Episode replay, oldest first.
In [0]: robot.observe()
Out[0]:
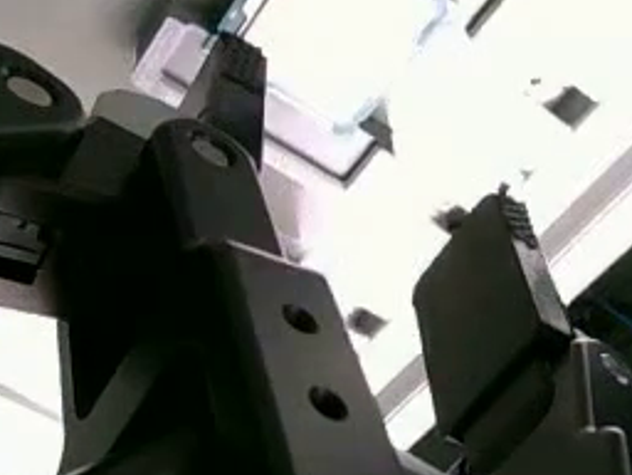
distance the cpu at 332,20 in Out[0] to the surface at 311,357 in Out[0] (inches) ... 5.0
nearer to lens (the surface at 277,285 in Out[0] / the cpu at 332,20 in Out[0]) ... surface at 277,285 in Out[0]
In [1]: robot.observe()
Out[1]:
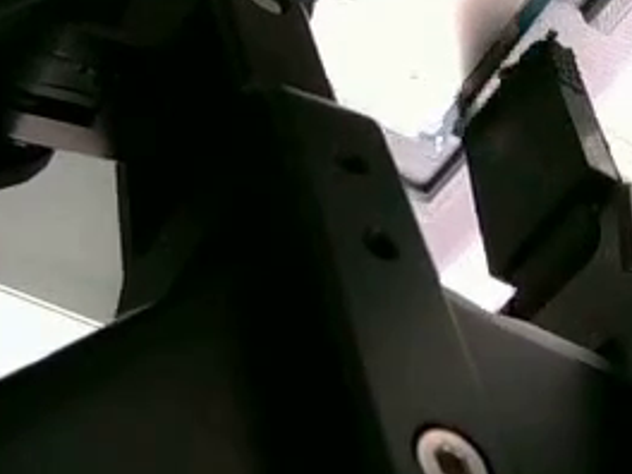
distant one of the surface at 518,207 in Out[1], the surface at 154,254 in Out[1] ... surface at 518,207 in Out[1]
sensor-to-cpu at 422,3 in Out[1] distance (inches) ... 5.9
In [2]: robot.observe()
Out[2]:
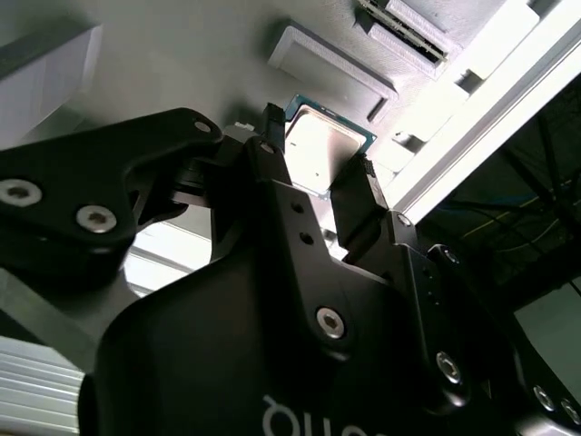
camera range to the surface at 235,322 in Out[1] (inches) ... 3.2
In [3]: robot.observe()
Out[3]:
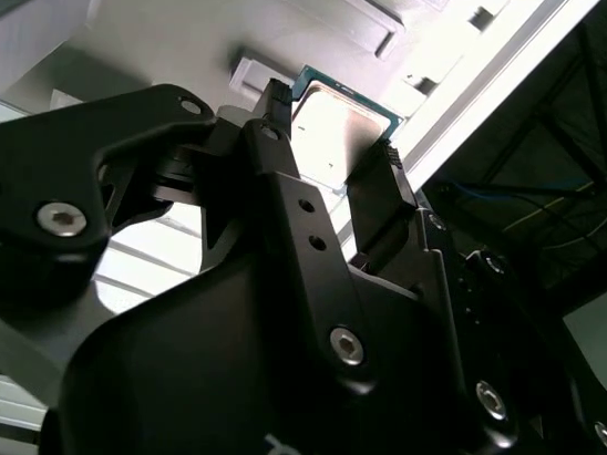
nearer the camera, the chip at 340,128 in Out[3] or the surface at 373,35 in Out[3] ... chip at 340,128 in Out[3]
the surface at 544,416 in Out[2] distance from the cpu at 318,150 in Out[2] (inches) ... 4.4
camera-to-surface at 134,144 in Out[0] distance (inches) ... 4.8
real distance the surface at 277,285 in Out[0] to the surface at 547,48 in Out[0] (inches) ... 6.0
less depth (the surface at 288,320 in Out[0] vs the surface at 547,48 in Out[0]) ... surface at 288,320 in Out[0]
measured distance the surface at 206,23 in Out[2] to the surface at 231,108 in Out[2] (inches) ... 1.5
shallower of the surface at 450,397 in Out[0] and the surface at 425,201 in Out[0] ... surface at 450,397 in Out[0]
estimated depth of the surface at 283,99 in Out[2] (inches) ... 6.8
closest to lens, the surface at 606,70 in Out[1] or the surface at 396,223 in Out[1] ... surface at 396,223 in Out[1]
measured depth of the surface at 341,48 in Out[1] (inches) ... 6.1
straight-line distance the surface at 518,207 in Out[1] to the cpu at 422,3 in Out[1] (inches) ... 1.4
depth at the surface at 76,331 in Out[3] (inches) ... 2.6
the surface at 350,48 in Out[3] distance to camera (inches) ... 8.2
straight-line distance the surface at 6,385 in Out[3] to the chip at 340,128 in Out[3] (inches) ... 18.2
